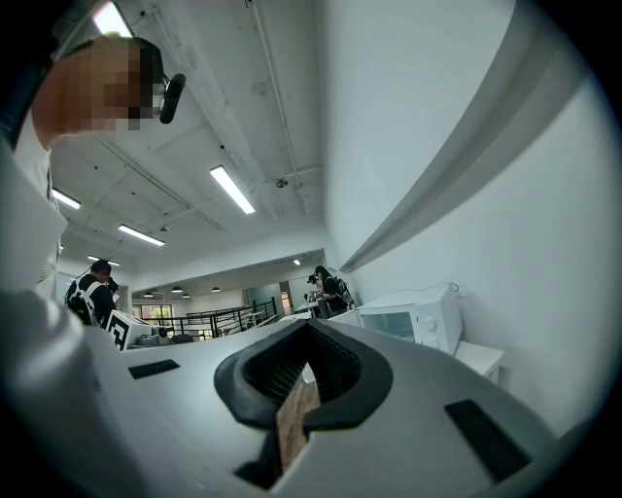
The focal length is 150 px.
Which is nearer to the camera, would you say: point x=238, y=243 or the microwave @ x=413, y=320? microwave @ x=413, y=320
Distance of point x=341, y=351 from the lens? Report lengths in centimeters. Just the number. 6.1
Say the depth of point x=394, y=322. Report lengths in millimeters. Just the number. 789
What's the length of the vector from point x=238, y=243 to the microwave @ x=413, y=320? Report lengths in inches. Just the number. 159.1
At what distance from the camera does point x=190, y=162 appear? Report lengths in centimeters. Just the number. 183.4
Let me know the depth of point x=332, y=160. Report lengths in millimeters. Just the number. 1605
